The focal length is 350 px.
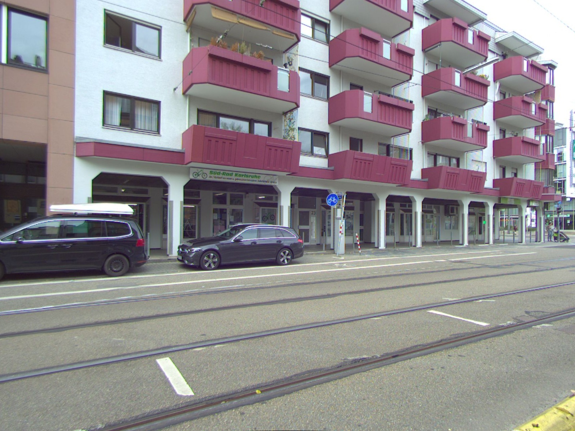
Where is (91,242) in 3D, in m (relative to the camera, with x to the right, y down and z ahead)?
(-5.50, 0.73, 9.97)

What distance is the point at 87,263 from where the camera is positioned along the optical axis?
394 inches

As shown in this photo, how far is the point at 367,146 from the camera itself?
19.4 meters

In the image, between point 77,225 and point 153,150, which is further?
point 153,150

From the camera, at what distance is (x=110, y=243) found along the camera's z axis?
10.2 metres

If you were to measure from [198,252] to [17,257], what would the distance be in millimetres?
4688

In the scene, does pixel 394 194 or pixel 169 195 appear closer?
pixel 169 195

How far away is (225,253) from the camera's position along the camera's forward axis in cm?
1189

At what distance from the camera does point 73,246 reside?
967 cm

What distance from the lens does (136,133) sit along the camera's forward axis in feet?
42.6

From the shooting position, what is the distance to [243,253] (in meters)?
12.2

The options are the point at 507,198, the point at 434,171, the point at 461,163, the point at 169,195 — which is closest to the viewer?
the point at 169,195

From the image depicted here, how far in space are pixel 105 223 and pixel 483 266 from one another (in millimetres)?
11963

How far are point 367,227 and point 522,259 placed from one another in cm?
1189

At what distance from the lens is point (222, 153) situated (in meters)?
13.5

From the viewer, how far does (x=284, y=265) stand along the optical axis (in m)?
12.2

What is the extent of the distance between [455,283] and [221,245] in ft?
23.4

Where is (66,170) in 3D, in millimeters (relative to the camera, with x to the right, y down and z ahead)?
(-7359, -1443, 11856)

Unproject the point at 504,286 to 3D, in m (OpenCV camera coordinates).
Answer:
(4.99, 1.57, 8.09)

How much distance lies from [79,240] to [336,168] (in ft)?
36.8

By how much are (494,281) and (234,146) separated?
9.63m

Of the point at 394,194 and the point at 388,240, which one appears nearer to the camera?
the point at 394,194

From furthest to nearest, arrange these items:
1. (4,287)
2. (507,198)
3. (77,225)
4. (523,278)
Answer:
(507,198), (77,225), (523,278), (4,287)
